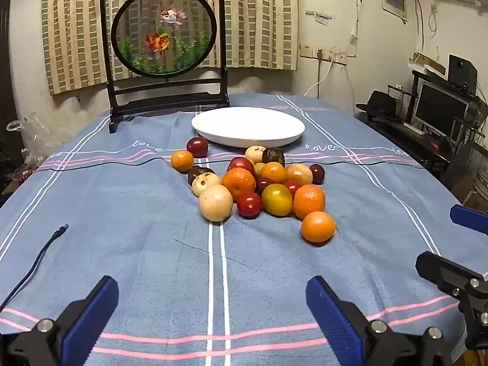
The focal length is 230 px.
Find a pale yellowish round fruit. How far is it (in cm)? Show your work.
Location: (206, 179)
Edge pixels: (192, 190), (216, 175)
Size in pixels = √((216 - 192)² + (190 - 175)²) = 28 px
Physical size ≈ 3.8 cm
Distance = focal length · physical size / size in pixels = 230 · 3.8 / 28 = 31.2 cm
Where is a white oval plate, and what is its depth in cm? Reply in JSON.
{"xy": [233, 127], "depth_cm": 53.9}
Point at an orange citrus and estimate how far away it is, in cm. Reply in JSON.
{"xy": [317, 224], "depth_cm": 23.1}
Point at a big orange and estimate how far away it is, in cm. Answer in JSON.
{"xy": [309, 198], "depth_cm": 25.5}
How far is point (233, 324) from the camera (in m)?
0.166
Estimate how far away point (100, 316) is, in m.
0.084
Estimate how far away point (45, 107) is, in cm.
113.7
